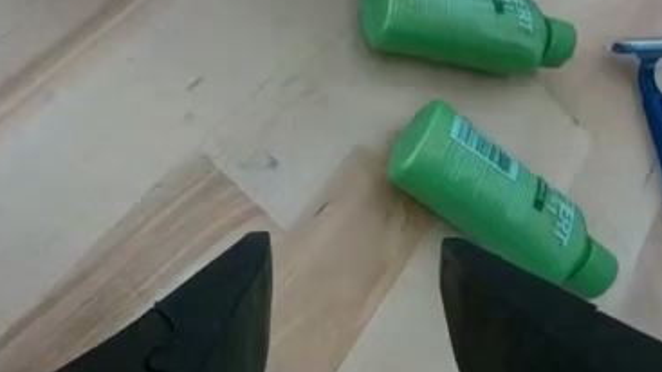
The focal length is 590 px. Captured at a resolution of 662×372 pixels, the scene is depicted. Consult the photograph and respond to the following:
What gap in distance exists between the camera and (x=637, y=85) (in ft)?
1.013

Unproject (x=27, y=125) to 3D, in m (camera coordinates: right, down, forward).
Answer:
(-0.096, -0.019, 0.180)

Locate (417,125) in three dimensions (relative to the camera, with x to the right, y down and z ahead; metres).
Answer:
(0.032, -0.023, 0.220)

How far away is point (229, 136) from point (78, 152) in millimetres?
51

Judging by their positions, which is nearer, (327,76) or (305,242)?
(305,242)

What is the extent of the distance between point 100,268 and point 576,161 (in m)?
0.211

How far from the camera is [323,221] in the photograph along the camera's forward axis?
21.4cm

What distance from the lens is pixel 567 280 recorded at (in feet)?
0.754

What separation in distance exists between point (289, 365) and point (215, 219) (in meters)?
0.054

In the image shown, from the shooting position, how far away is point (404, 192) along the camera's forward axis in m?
0.231

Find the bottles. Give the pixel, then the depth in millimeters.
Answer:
(498,195), 215 millimeters

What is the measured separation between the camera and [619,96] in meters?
0.300

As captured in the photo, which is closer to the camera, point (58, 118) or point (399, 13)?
point (58, 118)

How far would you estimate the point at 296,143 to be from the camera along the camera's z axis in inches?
8.57

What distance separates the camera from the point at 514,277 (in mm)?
88

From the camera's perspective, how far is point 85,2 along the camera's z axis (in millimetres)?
198

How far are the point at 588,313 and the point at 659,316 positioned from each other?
0.742 feet

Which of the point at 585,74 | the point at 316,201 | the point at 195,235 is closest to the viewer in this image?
the point at 195,235
